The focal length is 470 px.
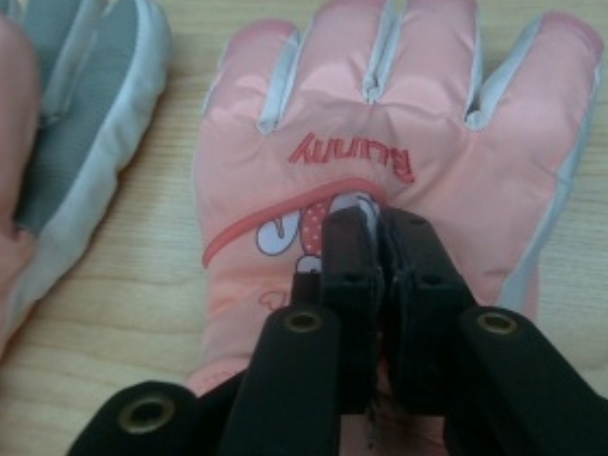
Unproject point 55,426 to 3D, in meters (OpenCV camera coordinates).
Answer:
(-0.072, 0.058, 0.139)

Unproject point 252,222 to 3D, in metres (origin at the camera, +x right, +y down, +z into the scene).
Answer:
(-0.013, -0.001, 0.119)

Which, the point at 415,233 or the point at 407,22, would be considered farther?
the point at 407,22

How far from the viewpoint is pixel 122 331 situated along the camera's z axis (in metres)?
0.149

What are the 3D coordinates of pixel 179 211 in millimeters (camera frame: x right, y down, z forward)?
(-43, -6, 164)

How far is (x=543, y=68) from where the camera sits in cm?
12.3

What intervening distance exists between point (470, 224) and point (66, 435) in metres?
0.127

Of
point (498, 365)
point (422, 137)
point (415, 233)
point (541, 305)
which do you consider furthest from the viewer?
point (541, 305)

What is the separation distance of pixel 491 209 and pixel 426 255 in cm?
3.8

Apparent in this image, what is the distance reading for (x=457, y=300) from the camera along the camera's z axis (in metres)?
0.076

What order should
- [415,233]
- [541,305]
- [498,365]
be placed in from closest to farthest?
[498,365] < [415,233] < [541,305]

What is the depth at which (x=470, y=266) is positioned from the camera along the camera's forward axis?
11.1cm

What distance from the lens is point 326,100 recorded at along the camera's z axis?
0.126 metres

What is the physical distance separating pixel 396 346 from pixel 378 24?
9.4 centimetres

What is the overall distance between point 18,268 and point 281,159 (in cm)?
7.8

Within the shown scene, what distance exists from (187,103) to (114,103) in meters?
0.036

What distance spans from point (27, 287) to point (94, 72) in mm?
71

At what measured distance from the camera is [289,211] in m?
0.117

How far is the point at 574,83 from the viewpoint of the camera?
0.389 feet

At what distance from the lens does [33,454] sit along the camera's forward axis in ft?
0.447

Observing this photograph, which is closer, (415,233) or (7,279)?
(415,233)

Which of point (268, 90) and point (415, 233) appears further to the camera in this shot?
point (268, 90)

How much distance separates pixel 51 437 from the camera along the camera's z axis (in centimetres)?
13.8
